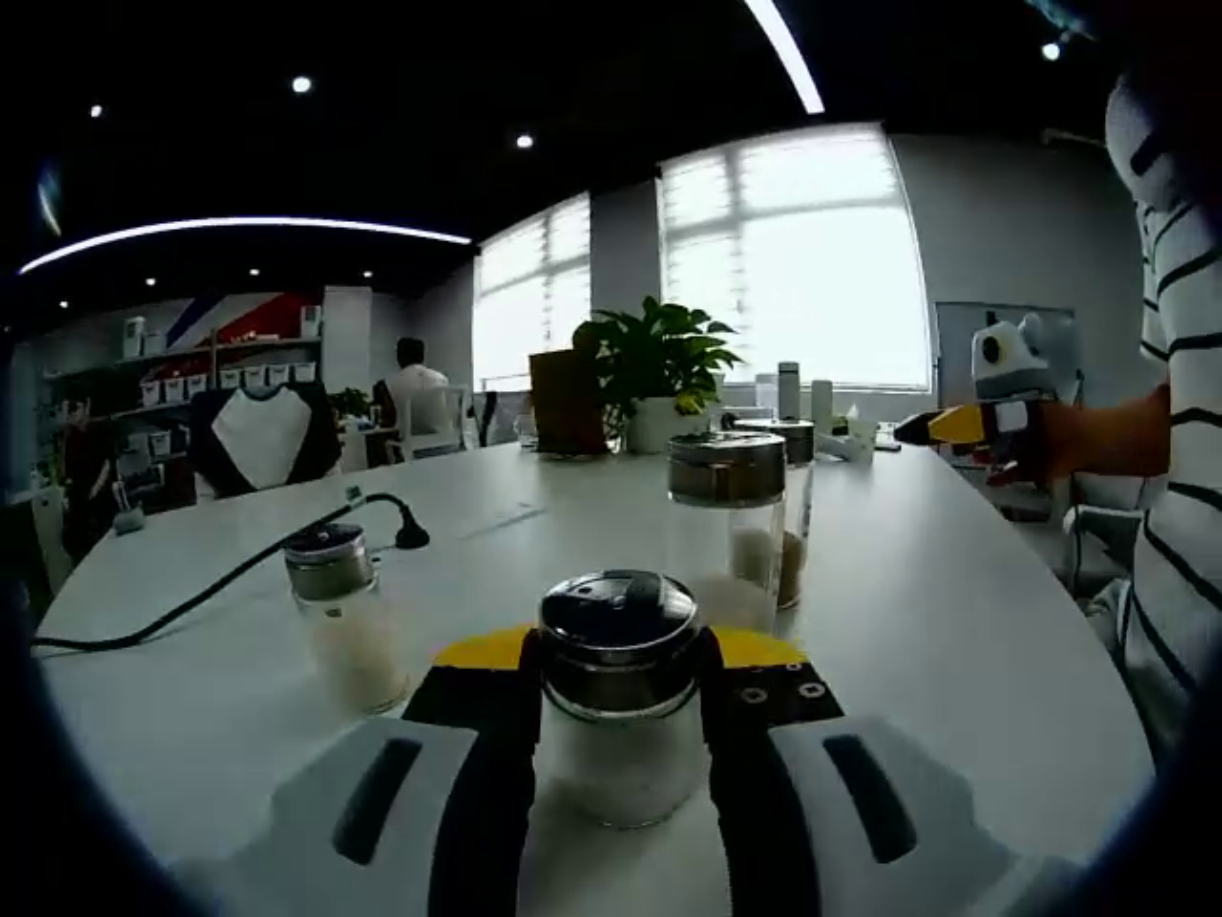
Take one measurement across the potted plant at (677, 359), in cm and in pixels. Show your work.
Actual size ≈ 30.8 cm
Opposite edges: (602, 392), (724, 339)
Apparent size = √((724 − 602)² + (392 − 339)²) = 133 px
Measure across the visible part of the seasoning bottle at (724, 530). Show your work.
Actual size ≈ 5.0 cm
Opposite edges: (668, 529), (781, 533)
Apparent size = √((781 − 668)² + (533 − 529)²) = 113 px
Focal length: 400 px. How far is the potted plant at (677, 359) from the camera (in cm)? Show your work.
Distance = focal length × actual size / apparent size = 400 × 30.8 / 133 = 92.6 cm
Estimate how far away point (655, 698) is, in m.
0.088
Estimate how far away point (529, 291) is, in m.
3.546
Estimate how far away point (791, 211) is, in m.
2.051
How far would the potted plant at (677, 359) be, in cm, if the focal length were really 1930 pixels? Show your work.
Distance = focal length × actual size / apparent size = 1930 × 30.8 / 133 = 446.9 cm
